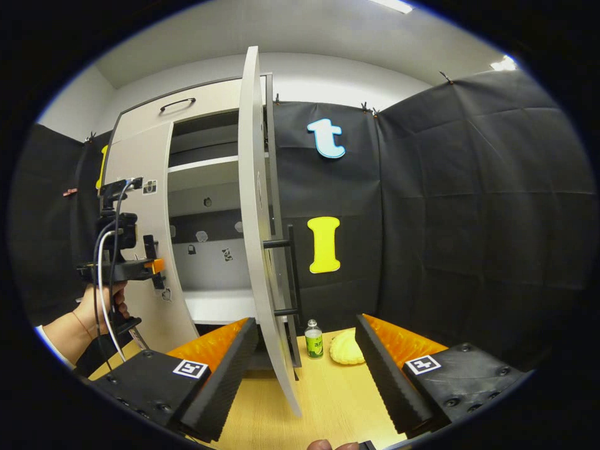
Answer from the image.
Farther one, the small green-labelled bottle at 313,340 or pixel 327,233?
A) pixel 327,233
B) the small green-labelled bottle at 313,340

A)

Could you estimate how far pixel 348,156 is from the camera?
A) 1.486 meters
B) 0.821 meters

B)

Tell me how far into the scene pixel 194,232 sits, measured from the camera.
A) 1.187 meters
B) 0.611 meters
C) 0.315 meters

B)

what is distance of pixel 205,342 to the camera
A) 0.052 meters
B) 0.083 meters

B)

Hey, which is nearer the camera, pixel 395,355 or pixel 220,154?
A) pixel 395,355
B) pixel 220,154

A)

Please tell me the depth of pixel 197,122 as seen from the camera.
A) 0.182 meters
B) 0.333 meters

B)

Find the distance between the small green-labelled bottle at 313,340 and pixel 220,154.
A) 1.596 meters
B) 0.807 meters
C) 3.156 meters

B)

